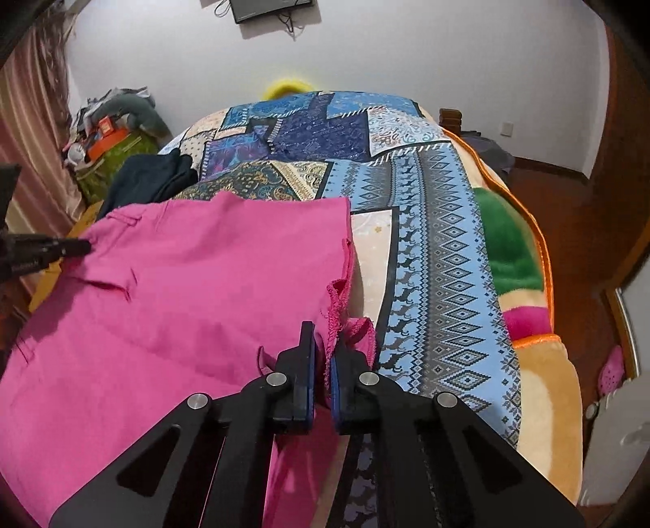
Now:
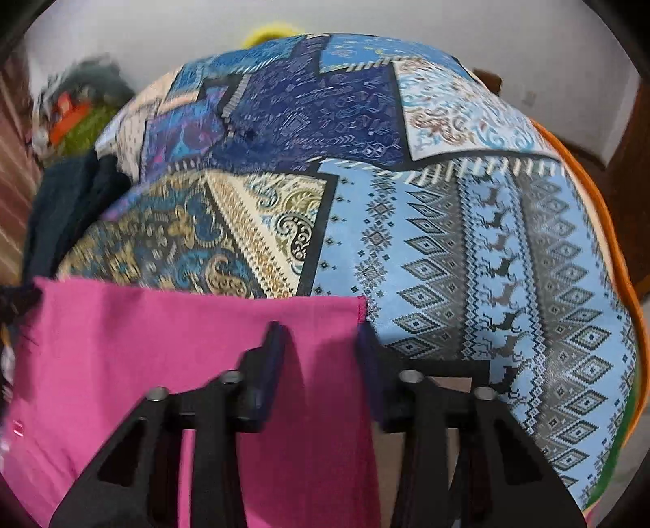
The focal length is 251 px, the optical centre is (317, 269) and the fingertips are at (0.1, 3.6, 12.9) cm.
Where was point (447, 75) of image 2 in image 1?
[395, 114]
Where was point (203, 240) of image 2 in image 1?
[272, 181]
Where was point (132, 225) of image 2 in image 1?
[228, 179]
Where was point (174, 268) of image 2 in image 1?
[257, 191]
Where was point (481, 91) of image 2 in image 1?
[414, 120]
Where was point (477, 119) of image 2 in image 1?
[404, 133]
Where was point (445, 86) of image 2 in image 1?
[392, 120]
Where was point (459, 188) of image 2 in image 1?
[391, 163]
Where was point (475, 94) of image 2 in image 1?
[407, 121]
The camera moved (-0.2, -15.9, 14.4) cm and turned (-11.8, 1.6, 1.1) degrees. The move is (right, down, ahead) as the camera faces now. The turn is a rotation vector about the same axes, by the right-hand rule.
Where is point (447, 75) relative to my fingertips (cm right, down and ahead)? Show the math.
Match in image 1: (395, 114)
Lens distortion: too large to triangulate
Depth by eye ≈ 16.4 cm
Right of the camera ≈ 12.8 cm
Down from the camera ≈ -18.9 cm
Offset = (right, down, depth) - fingertips = (12.8, -18.9, 16.4) - (0.1, 3.6, 12.9) = (12.7, -22.5, 3.5) cm
Is that point where the fingertips would close? no
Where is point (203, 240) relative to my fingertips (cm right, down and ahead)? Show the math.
Match in image 1: (272, 181)
Lens distortion: small
Without the rotation = (272, 181) rotated by (11.8, -1.6, -1.1) degrees = (257, 118)
Parallax in y = 118 - 240 = -122 px
Pixels from centre = 118 - 269 = -151 px
Depth = (focal length × move down - pixels from centre × move ahead) / parallax = (251 × (-15.9) - (-151) × 14.4) / (-122) = (-3990.9 - (-2174.4)) / (-122) = -1816.5 / (-122) = 14.9 cm
Right of the camera ≈ -7.3 cm
Down from the camera ≈ -1.9 cm
Offset = (right, down, depth) - fingertips = (-7.3, -1.9, 14.9) - (0.1, 3.6, 12.9) = (-7.4, -5.5, 2.0) cm
Is that point where the fingertips would close? no
